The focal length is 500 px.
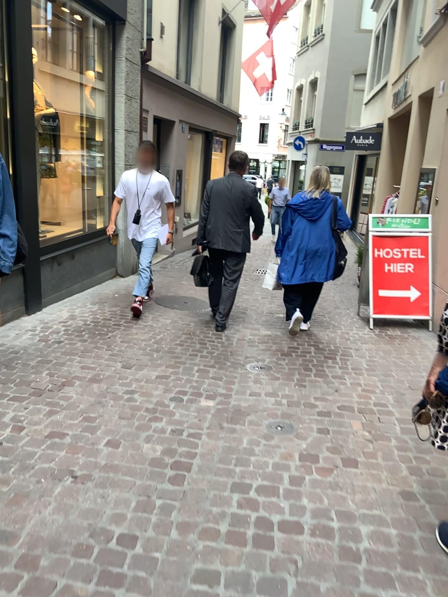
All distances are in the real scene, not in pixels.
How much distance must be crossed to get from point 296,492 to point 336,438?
595 millimetres

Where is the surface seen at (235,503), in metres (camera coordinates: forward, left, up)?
(2.16, -0.05, -0.92)

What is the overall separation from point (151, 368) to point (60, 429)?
1064mm

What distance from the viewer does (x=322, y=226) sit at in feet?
14.7

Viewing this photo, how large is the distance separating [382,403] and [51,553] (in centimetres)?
222

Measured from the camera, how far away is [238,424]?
2887 millimetres

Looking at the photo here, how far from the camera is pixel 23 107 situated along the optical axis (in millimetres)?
3906

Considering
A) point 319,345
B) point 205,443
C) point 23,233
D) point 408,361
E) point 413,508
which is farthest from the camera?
point 319,345

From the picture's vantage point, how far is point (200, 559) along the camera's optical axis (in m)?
1.82

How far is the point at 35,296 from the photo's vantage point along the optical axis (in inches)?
177

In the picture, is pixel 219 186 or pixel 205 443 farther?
pixel 219 186

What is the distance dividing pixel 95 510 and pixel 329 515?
976 mm

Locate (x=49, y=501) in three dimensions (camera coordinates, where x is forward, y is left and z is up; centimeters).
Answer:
(206, 72, -87)

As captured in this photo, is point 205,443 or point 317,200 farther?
point 317,200

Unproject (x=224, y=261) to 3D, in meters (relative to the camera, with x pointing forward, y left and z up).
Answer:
(4.66, -0.01, 0.29)

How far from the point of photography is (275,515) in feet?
6.88

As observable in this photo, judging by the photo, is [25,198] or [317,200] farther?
[317,200]

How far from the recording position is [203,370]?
3686 mm

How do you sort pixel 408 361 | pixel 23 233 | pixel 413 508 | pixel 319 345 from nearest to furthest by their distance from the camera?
1. pixel 413 508
2. pixel 23 233
3. pixel 408 361
4. pixel 319 345

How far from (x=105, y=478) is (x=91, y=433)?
0.42 meters

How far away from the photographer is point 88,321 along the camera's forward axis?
14.9ft

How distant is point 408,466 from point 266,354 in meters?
1.74

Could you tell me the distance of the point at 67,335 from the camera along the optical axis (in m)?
4.13
